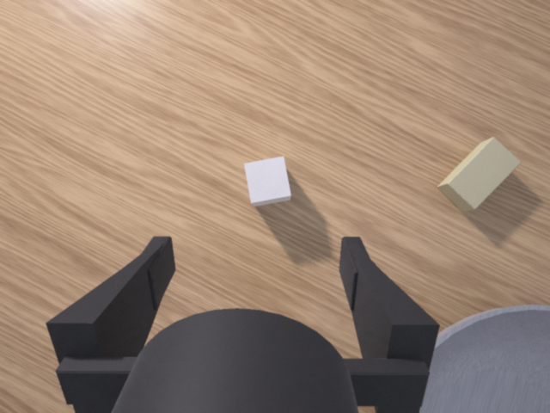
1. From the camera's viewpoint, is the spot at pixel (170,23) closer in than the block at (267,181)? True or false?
False
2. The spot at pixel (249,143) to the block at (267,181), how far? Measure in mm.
Roughly 49 mm
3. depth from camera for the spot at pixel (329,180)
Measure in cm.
Roughly 27.5 cm
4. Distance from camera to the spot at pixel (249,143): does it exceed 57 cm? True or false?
False
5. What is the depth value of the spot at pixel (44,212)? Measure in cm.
Roughly 27.8 cm
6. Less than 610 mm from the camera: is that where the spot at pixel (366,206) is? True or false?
True
